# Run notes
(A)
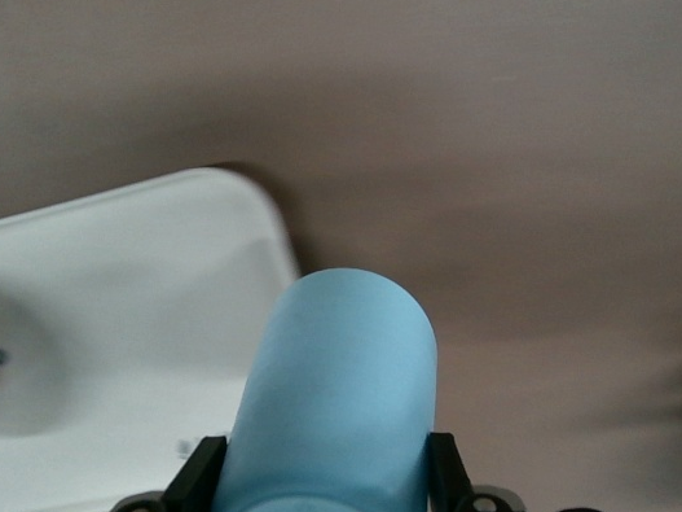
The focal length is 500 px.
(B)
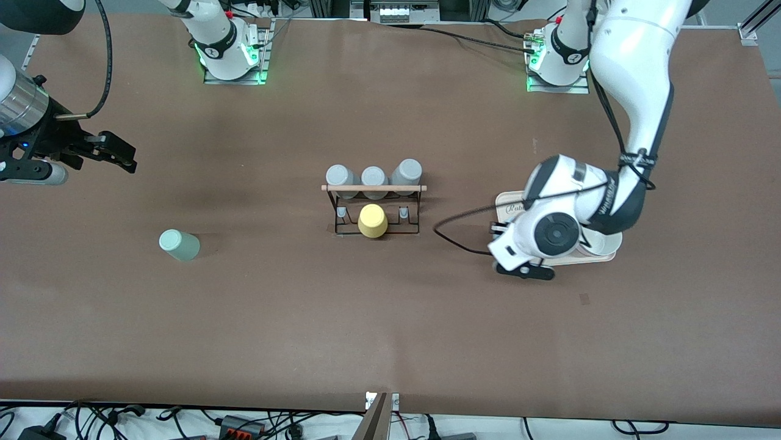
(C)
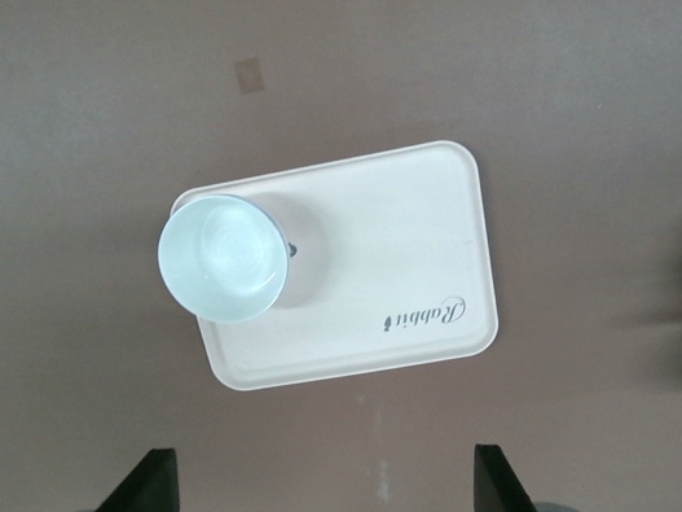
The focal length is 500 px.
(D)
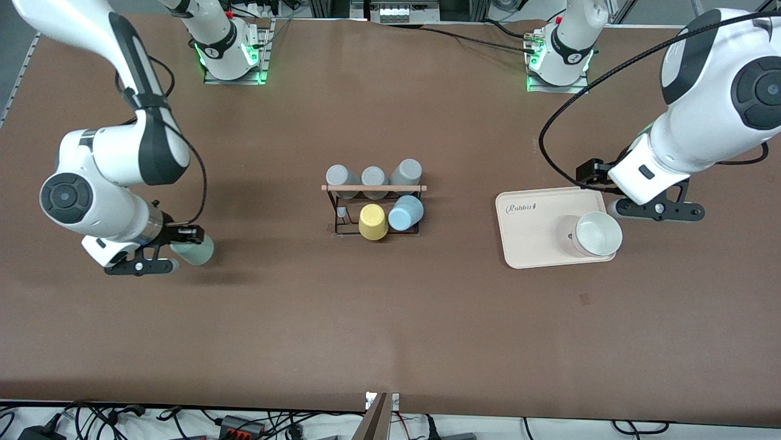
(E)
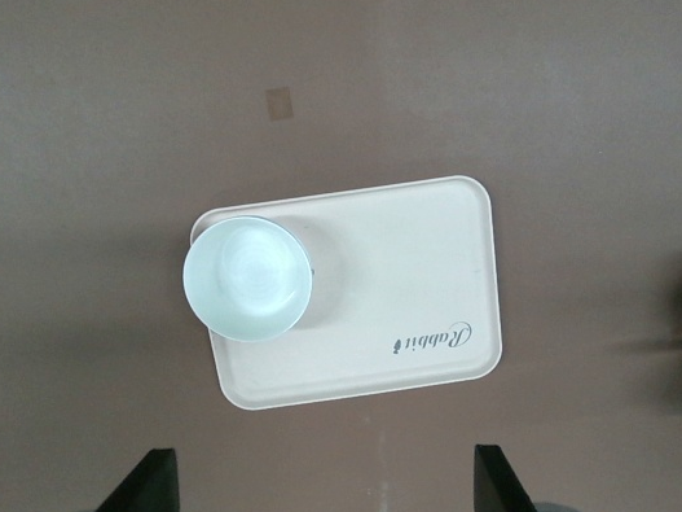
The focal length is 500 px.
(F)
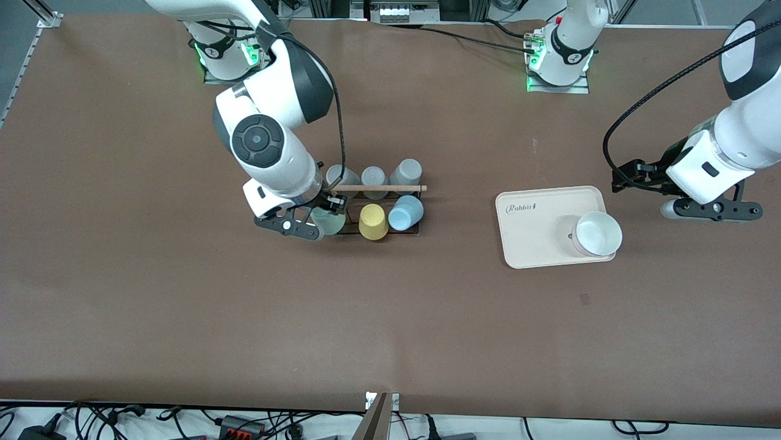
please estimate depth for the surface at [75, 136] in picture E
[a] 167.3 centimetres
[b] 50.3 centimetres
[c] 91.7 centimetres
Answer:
b
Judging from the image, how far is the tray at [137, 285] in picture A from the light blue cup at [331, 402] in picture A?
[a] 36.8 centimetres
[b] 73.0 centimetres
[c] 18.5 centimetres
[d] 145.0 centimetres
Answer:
c
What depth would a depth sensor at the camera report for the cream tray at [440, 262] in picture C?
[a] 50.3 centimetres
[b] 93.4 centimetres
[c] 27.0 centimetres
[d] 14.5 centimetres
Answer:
a
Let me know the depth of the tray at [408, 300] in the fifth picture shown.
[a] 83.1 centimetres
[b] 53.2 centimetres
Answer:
b
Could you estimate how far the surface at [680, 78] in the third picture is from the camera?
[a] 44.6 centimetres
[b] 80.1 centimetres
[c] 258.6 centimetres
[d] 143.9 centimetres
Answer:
a
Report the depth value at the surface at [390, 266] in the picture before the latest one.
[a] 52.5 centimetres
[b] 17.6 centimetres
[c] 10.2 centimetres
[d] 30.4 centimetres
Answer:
a
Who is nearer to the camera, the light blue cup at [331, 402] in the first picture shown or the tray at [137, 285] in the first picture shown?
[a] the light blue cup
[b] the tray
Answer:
a
